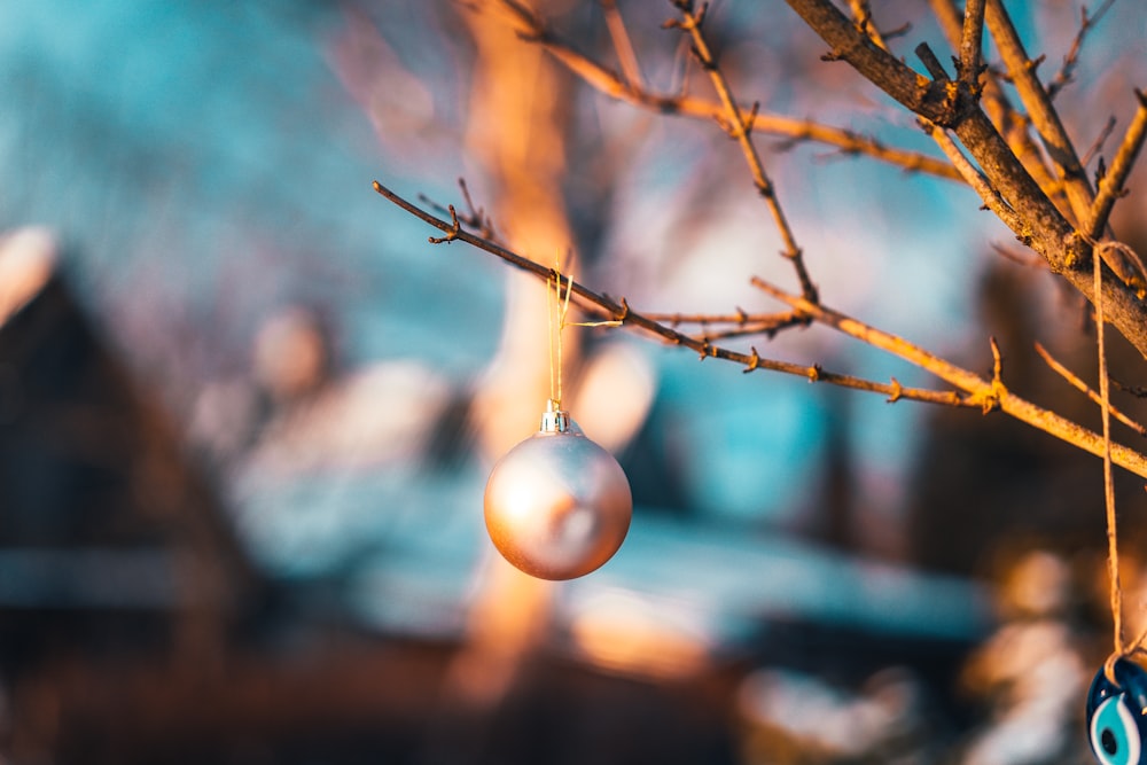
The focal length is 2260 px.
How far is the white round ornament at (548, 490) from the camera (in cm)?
87.2
